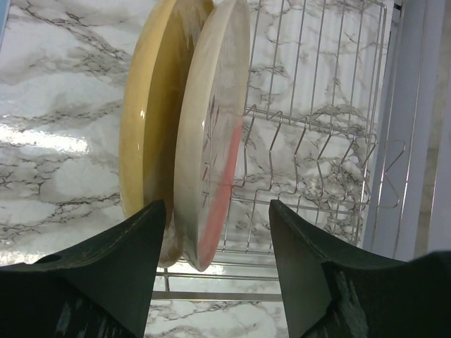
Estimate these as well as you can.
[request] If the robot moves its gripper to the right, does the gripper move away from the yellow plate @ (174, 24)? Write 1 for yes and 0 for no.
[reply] 1
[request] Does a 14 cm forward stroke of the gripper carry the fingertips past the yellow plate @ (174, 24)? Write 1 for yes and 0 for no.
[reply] 1
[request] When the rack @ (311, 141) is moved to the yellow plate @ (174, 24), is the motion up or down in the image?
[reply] up
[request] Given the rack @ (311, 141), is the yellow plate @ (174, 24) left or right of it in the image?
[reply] left
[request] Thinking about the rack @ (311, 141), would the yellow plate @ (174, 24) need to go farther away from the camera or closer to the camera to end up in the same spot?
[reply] farther
